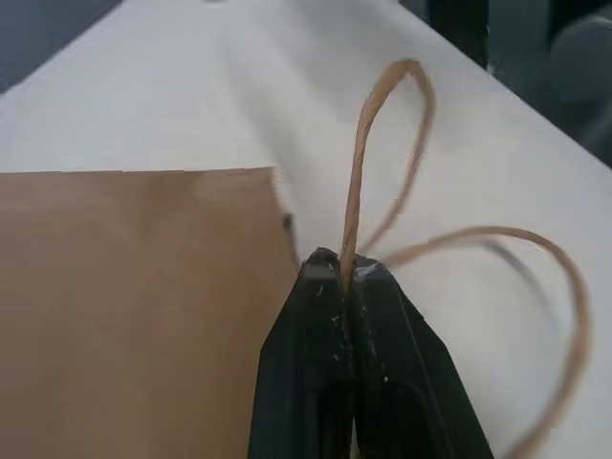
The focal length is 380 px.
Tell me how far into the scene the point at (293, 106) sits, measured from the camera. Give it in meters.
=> 0.227 meters.
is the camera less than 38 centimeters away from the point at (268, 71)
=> Yes.
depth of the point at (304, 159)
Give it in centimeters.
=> 20.1 centimeters.
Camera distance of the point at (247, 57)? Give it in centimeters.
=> 27.3 centimeters.
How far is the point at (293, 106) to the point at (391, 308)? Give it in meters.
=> 0.184 meters.
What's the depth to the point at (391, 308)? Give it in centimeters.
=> 6.9 centimeters.
